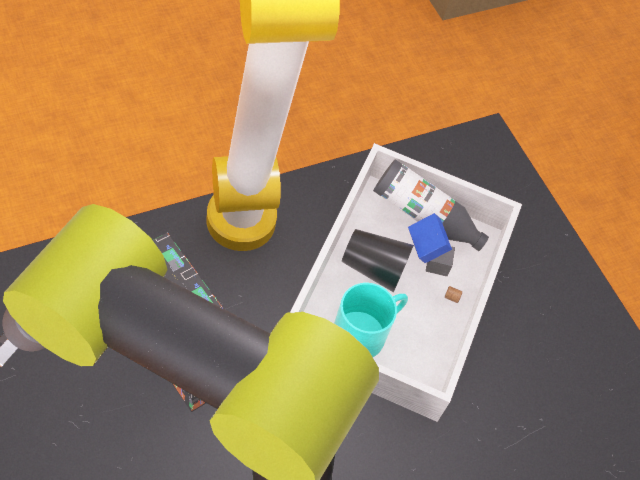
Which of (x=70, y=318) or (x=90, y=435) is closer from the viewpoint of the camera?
(x=70, y=318)

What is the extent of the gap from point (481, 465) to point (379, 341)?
232 millimetres

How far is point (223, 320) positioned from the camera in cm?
87.2

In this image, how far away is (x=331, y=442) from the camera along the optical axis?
2.691ft

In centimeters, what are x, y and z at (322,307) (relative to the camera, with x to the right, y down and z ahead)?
(0.4, 10.5, 150.1)

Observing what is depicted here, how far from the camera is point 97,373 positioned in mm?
1398

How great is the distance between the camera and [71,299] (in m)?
0.876

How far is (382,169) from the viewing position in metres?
1.623

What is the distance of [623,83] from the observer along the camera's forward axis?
2821mm

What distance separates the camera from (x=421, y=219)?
1.561m

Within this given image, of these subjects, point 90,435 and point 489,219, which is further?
point 489,219

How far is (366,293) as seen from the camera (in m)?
1.451

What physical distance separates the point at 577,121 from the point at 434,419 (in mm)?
1528

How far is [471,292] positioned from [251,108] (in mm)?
543

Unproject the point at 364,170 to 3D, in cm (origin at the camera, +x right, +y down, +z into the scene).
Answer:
(7.2, -11.2, 156.2)

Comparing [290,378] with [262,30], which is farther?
[262,30]

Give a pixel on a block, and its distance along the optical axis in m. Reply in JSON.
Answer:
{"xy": [441, 264], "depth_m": 1.533}

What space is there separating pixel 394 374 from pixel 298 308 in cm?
16.9

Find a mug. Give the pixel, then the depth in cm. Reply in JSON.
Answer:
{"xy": [369, 314], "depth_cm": 150.0}
